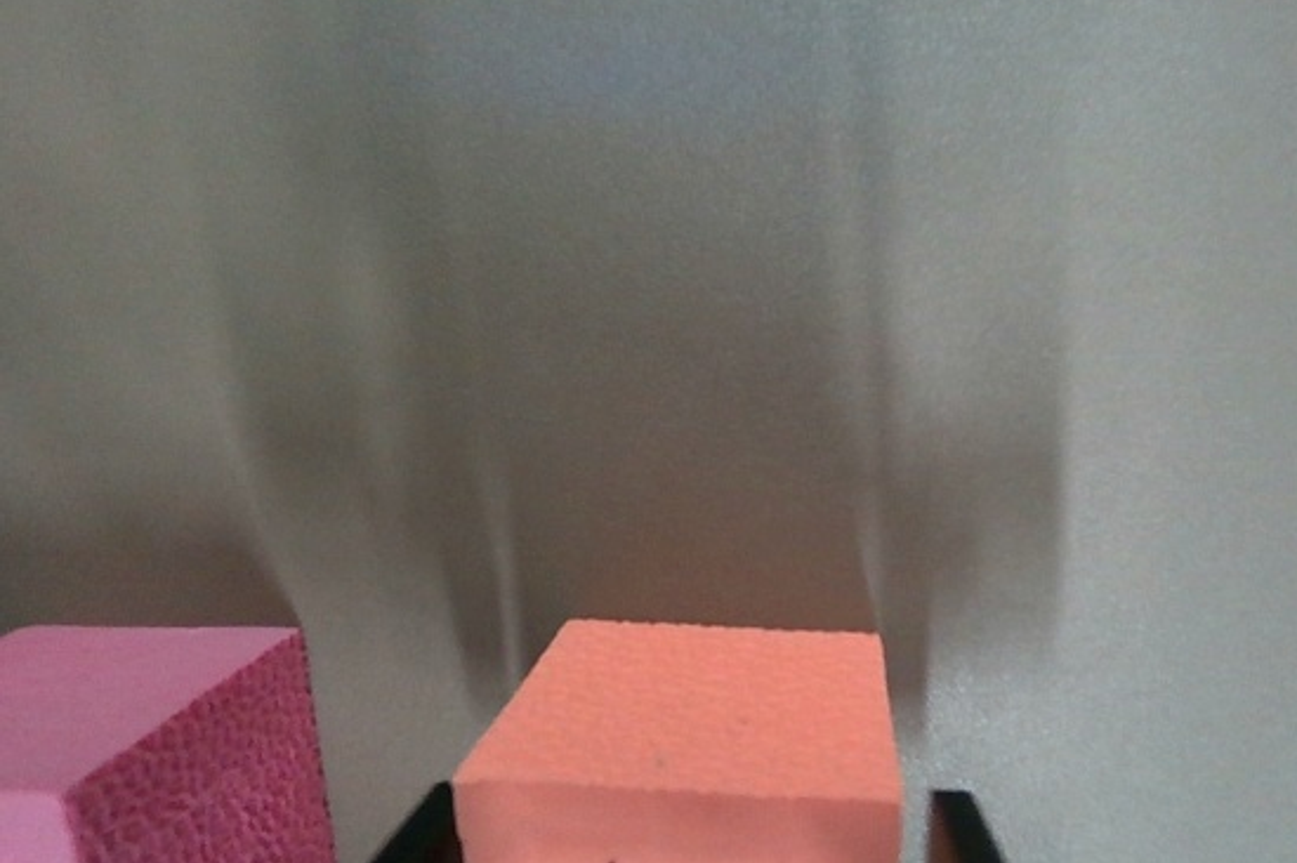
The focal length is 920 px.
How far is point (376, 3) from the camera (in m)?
0.15
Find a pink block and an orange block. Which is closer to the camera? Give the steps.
Pink block: at (159, 748), depth ≈ 14.1 cm
Orange block: at (677, 802), depth ≈ 11.6 cm
Depths: 11.6 < 14.1
Answer: orange block
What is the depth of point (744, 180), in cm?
15.5
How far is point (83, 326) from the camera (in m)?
0.17
